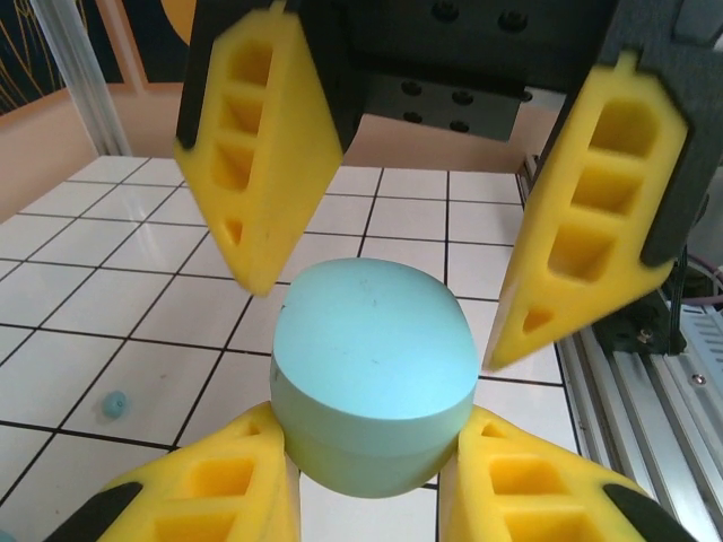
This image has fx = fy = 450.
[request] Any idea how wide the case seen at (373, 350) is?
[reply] About 3.5 centimetres across.
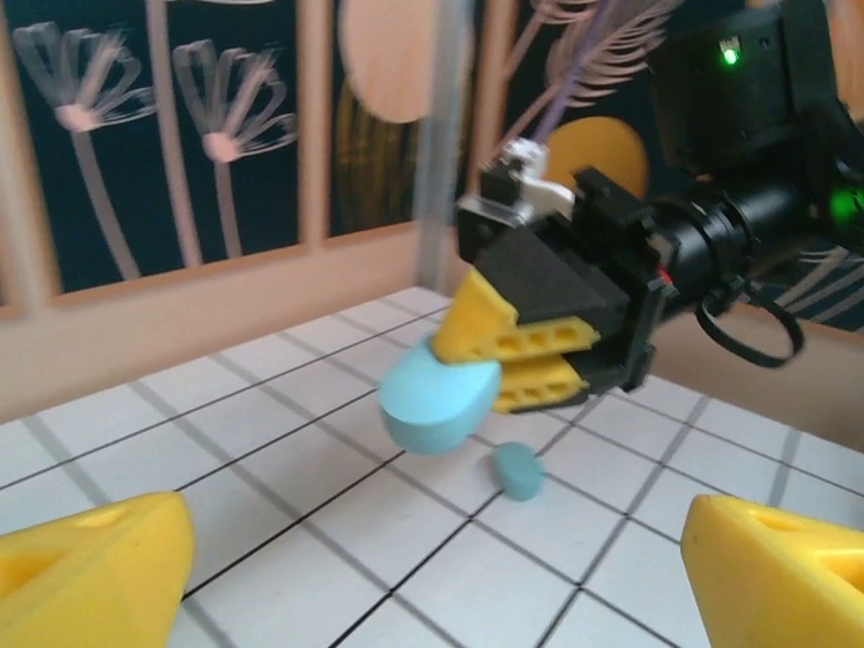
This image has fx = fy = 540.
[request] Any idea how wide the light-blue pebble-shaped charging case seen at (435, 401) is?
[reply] About 4.3 centimetres across.
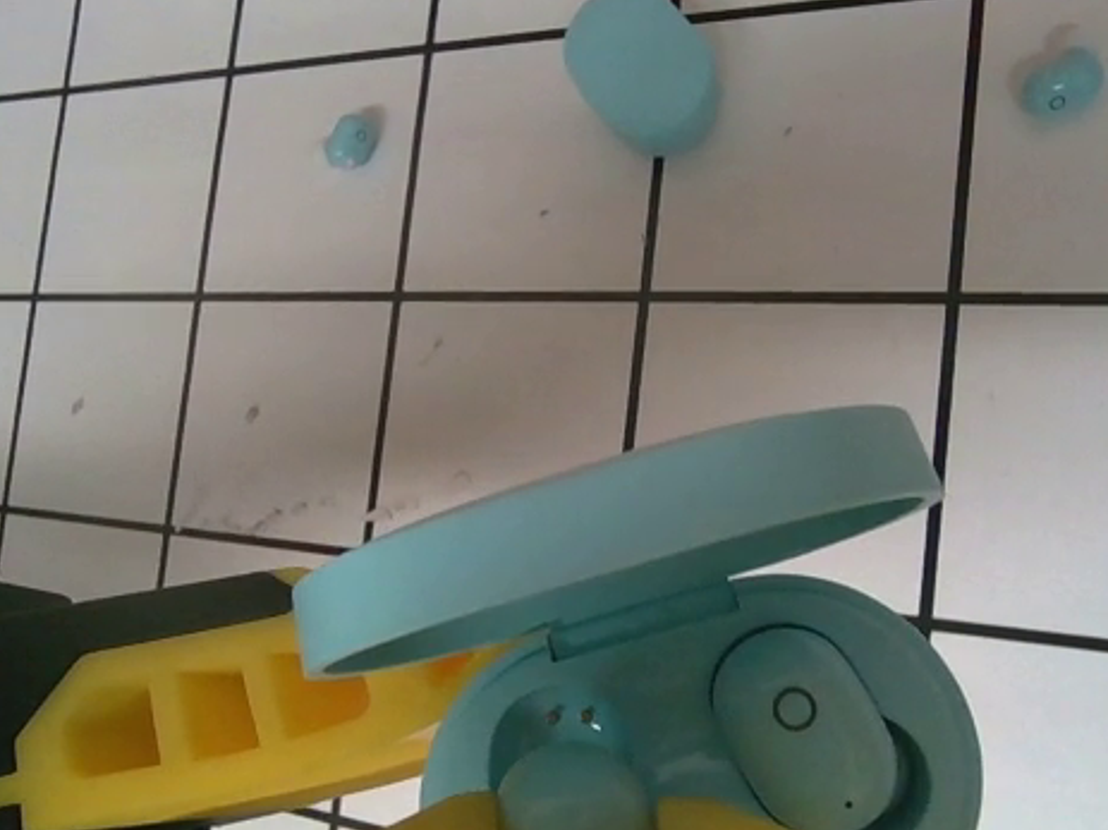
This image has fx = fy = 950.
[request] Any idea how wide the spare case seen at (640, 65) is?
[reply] About 4.1 centimetres across.
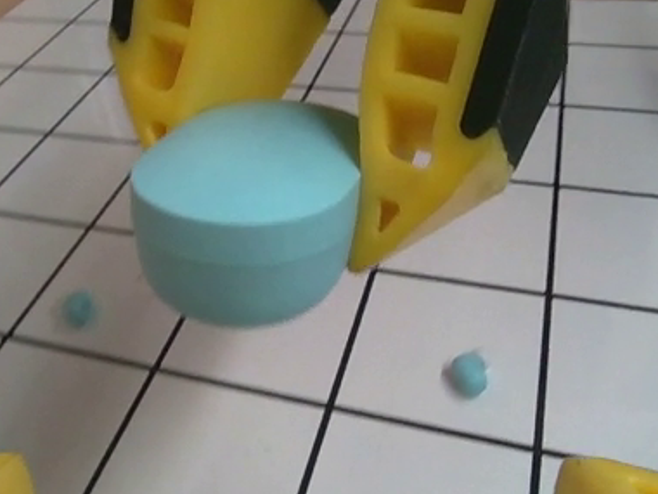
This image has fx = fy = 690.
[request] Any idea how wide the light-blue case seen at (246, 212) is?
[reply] About 3.9 centimetres across.
